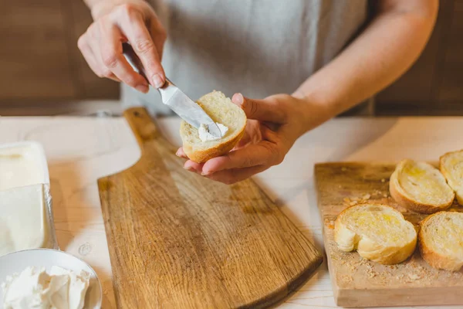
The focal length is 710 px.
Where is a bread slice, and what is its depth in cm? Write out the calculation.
Pixel: (375, 233)
Endpoints: (335, 222), (416, 243)
Span in pixels = sqrt((416 - 335)^2 + (243 - 222)^2) = 84 px
Actual span ≈ 8.7 cm
Depth = focal length * actual span / span in pixels = 710 * 8.7 / 84 = 73.5 cm
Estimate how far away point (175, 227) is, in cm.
78.8
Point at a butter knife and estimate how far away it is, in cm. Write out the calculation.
Pixel: (175, 98)
Endpoints: (123, 50), (221, 137)
Span in pixels = sqrt((221 - 123)^2 + (137 - 50)^2) = 131 px
Actual span ≈ 14.0 cm
Depth = focal length * actual span / span in pixels = 710 * 14.0 / 131 = 75.9 cm
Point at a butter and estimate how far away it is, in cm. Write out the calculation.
Pixel: (207, 134)
Endpoints: (198, 134), (228, 130)
Span in pixels = sqrt((228 - 198)^2 + (134 - 130)^2) = 30 px
Actual span ≈ 3.1 cm
Depth = focal length * actual span / span in pixels = 710 * 3.1 / 30 = 73.4 cm
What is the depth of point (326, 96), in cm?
86.4
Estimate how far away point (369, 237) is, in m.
0.731
